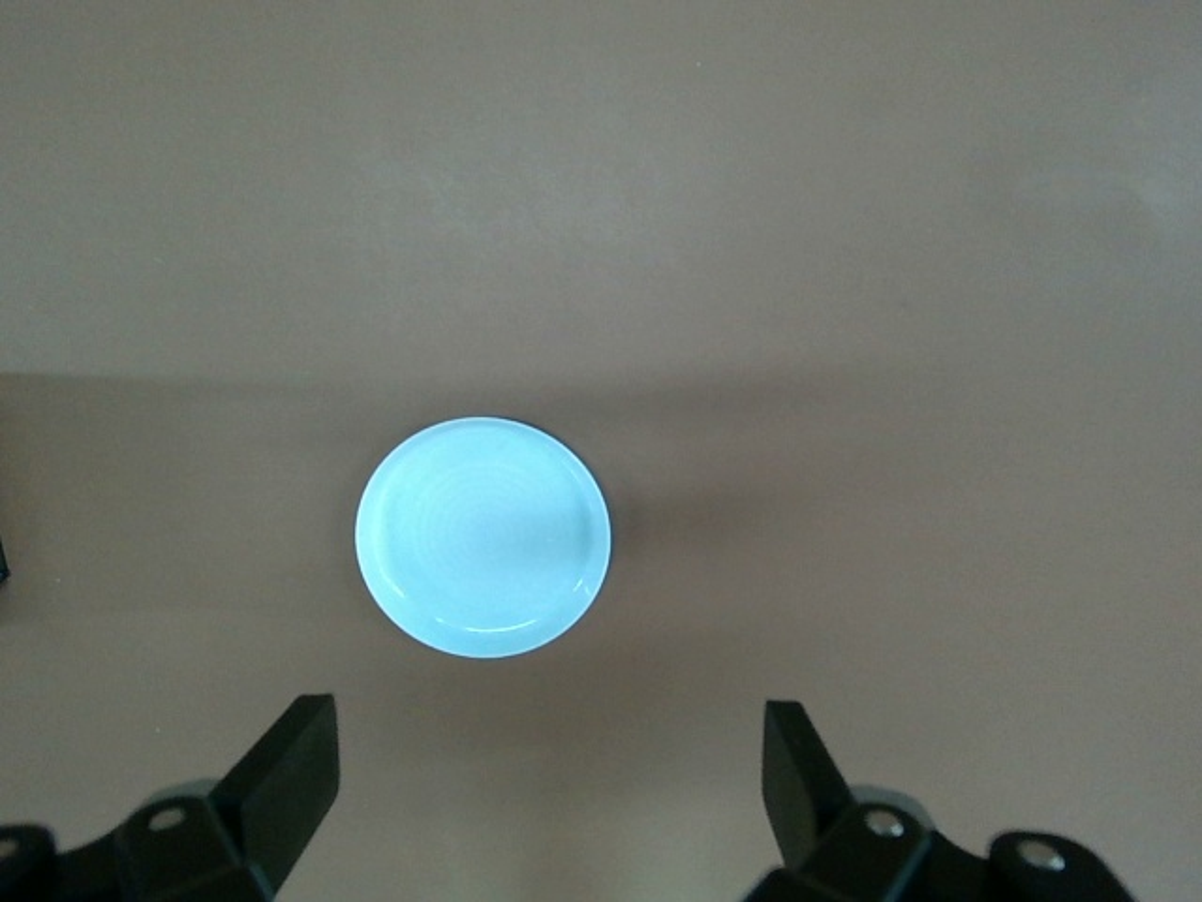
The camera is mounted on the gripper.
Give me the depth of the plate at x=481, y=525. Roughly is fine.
It's 0.55 meters away.
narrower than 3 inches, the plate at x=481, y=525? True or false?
False
